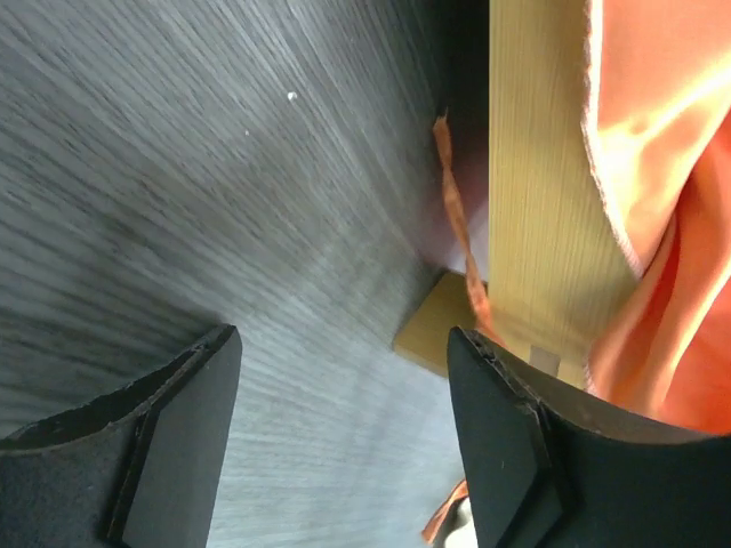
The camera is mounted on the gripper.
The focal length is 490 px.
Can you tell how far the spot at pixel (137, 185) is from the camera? 4.3in.
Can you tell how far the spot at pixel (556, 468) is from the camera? 3.0in.
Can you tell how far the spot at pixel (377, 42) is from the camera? 6.3in.
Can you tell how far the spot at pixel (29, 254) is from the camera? 3.7in.
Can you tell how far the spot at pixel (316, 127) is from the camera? 5.9in.
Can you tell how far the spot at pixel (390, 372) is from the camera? 10.7in.
